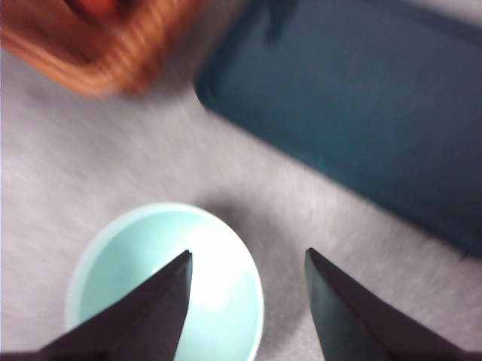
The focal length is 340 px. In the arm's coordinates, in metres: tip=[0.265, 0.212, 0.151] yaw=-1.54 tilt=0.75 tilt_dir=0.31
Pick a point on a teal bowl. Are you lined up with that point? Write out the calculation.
Teal bowl: pixel (223, 325)
Spot straight below the gripper: (290, 280)
Error right in the picture ≈ -0.047 m
Error up in the picture ≈ -0.031 m
Picture right, in the arm's axes = (cos(yaw), sin(yaw)) = (cos(-1.54), sin(-1.54)) = (0.031, -1.000)
Picture up, in the arm's axes = (-sin(yaw), cos(yaw)) = (1.000, 0.031)
Move = error right × picture right + error up × picture up = -0.047 × (0.031, -1.000) + (-0.031) × (1.000, 0.031) = (-0.032, 0.046) m
Target = tip + move = (0.265, 0.212) + (-0.032, 0.046) = (0.233, 0.258) m
Length of the move = √((-0.032)² + 0.046²) = 0.056 m
Lined up (within 0.02 m)? 0.056 ≥ 0.02, so no
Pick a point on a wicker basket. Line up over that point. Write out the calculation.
Wicker basket: pixel (98, 60)
Spot straight below the gripper: (290, 280)
Error right in the picture ≈ -0.168 m
Error up in the picture ≈ 0.193 m
Picture right, in the arm's axes = (cos(yaw), sin(yaw)) = (cos(-1.54), sin(-1.54)) = (0.031, -1.000)
Picture up, in the arm's axes = (-sin(yaw), cos(yaw)) = (1.000, 0.031)
Move = error right × picture right + error up × picture up = -0.168 × (0.031, -1.000) + 0.193 × (1.000, 0.031) = (0.188, 0.174) m
Target = tip + move = (0.265, 0.212) + (0.188, 0.174) = (0.453, 0.386) m
Length of the move = √(0.188² + 0.174²) = 0.256 m
Lined up before moving (within 0.02 m)? 0.256 ≥ 0.02, so no
